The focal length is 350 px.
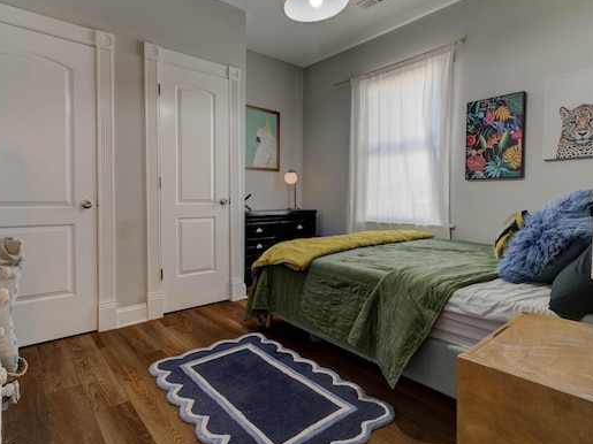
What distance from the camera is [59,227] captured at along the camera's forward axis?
2.40 metres

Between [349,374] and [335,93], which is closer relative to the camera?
[349,374]

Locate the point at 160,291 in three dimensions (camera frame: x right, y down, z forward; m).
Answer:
(-1.09, 0.56, 2.85)

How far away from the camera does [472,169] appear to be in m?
3.06

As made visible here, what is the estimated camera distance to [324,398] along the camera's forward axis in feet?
5.48

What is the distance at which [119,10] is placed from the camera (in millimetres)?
2592

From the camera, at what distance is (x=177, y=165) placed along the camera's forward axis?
9.59ft

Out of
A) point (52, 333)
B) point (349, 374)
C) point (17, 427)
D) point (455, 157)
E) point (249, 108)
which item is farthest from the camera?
point (249, 108)

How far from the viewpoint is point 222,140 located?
3182 mm

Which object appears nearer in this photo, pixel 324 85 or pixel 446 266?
pixel 446 266

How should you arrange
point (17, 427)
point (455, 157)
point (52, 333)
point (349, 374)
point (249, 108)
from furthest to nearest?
point (249, 108), point (455, 157), point (52, 333), point (349, 374), point (17, 427)

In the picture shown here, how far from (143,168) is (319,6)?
5.71 feet

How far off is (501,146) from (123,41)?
3.10 m

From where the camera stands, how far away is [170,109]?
9.37 feet

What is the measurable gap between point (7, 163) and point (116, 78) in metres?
0.92

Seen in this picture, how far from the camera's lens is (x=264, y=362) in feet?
6.66

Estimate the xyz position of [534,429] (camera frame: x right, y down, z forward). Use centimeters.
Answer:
(50, 44, 73)

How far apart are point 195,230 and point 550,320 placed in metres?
2.59

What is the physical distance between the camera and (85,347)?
2.30 meters

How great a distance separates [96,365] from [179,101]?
2.02m

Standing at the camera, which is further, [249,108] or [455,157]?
[249,108]

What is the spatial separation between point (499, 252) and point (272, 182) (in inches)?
118

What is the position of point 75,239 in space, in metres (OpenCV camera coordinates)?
(-1.53, 0.12, 2.46)
